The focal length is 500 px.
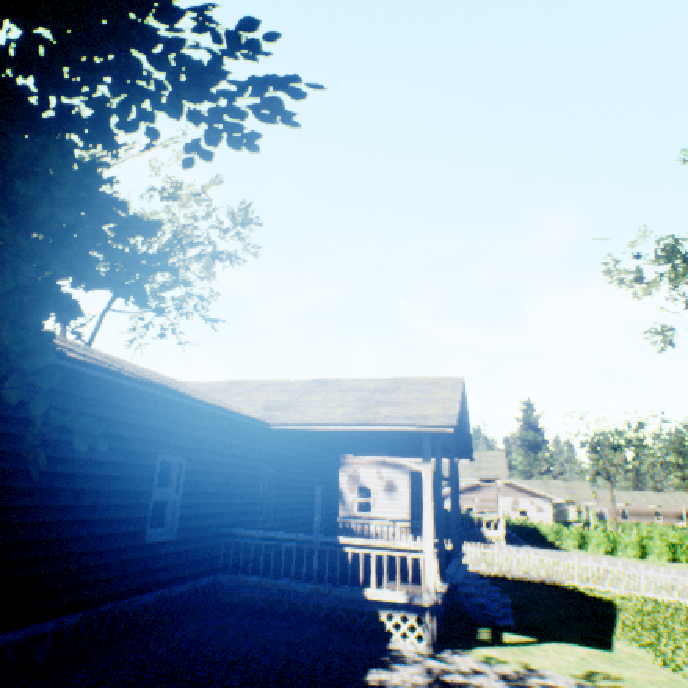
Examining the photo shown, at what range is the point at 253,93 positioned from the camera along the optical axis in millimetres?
2591

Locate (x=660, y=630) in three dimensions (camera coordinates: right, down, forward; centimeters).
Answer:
(902, 815, 1557)

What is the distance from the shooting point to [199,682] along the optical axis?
7.44 meters

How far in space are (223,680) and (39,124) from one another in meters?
7.98

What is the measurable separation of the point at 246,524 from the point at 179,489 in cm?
351

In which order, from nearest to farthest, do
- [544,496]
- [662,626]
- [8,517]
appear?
[8,517] < [662,626] < [544,496]

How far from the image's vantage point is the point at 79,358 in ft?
20.8

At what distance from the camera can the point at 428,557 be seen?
11.0 meters

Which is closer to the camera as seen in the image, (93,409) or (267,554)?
(93,409)

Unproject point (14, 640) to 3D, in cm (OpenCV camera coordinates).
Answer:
(-439, 390, 682)

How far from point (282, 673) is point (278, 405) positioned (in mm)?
6790

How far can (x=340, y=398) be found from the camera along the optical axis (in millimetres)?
14377

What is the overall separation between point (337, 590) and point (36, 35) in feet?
37.8

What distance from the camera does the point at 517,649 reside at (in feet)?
37.7

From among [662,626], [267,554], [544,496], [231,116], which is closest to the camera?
[231,116]

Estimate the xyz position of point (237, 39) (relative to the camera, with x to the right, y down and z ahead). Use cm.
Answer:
(-54, -152, 236)

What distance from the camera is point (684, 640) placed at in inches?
585

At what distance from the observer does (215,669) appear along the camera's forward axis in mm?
7955

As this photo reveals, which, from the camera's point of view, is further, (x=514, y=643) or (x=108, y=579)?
(x=514, y=643)

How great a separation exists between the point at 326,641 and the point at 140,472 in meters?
4.80

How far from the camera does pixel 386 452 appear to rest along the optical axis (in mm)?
19663

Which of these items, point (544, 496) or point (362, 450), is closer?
point (362, 450)

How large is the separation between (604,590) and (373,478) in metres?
12.3
